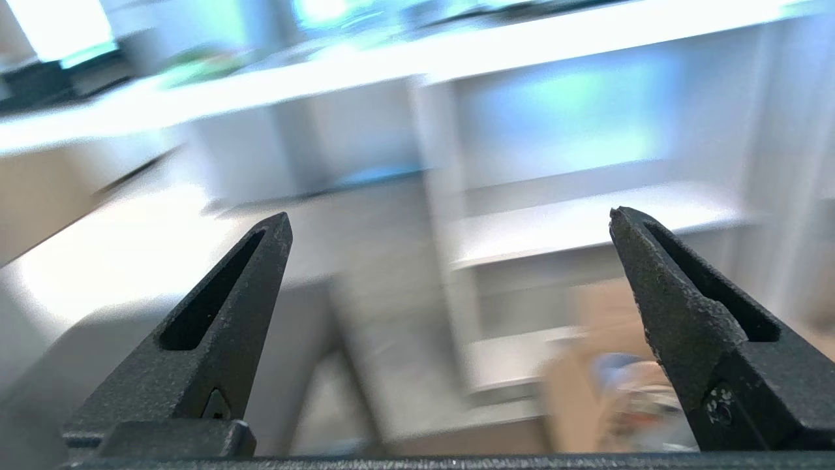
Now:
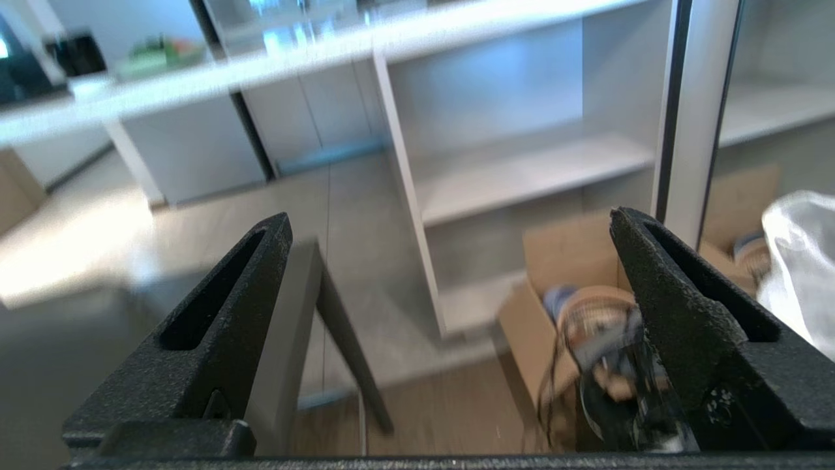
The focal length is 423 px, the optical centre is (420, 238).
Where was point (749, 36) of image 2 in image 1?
out of view
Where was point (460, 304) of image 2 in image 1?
[496, 356]
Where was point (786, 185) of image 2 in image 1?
out of view
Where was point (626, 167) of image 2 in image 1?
[707, 223]
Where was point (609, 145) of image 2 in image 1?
[688, 195]
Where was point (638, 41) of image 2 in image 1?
[737, 77]
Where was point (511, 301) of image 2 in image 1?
[556, 363]
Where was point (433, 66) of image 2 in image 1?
[493, 89]
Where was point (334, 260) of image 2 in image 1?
[366, 286]
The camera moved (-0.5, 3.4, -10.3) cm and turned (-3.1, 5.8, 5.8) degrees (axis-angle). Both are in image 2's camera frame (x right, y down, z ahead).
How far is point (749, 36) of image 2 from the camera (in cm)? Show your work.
Same point in image 1: out of view, so can't triangulate
Estimated depth ≈ 121.1 cm
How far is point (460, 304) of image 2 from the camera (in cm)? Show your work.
Same point in image 1: (496, 356)
Lens distortion: small
Without the rotation = (496, 356) rotated by (3.1, -5.8, -5.8) degrees = (462, 324)
Disparity in y = 324 − 304 = 20 px
Pixels from centre = 324 − 238 = 86 px
Depth = (focal length × move down − pixels from centre × move ahead) ÷ disparity = (423 × 3.4 − 86 × (-10.3)) ÷ 20 = (1438.2 − (-885.8)) ÷ 20 = 2324 ÷ 20 = 116.2 cm
